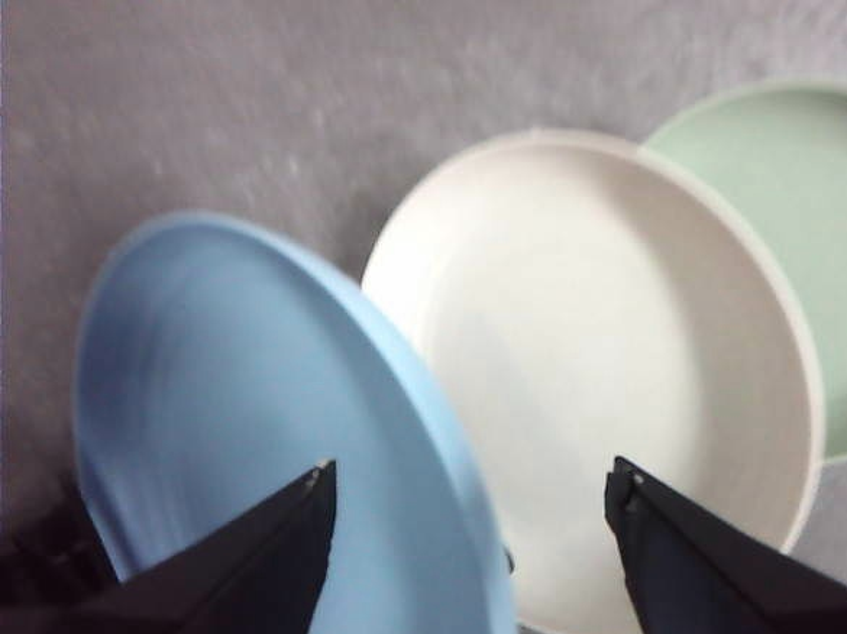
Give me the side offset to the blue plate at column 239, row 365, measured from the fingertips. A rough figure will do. 0.08 metres to the left
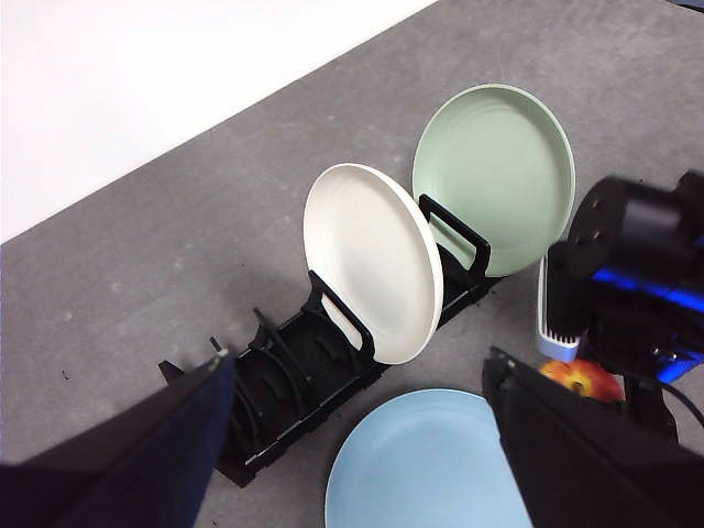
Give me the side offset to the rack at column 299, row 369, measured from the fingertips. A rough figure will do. 0.06 metres to the left
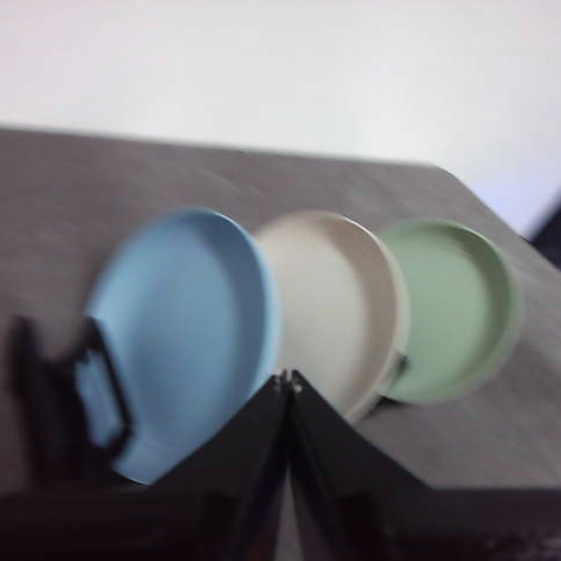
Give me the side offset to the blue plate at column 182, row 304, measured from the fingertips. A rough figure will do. 0.08 metres to the left
